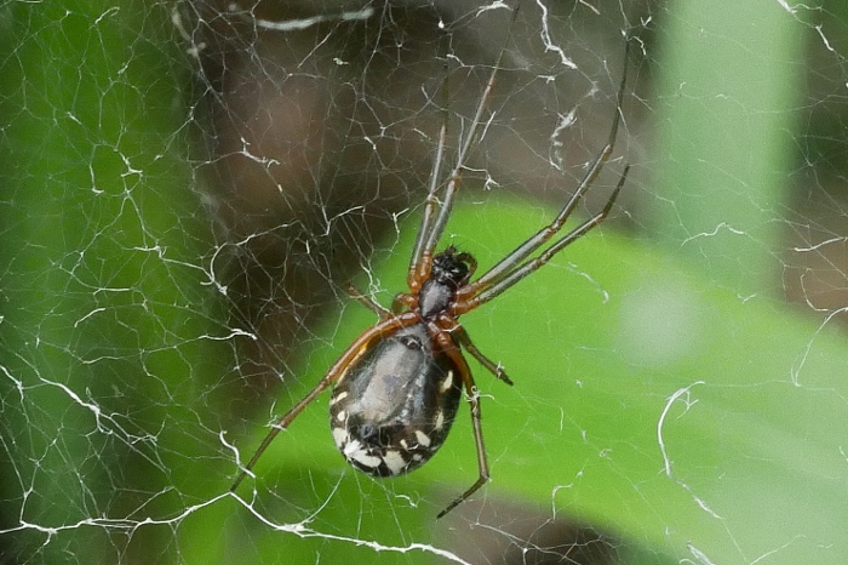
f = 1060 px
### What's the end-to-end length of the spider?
At its longest, the spider measures roughly 1.6 cm.

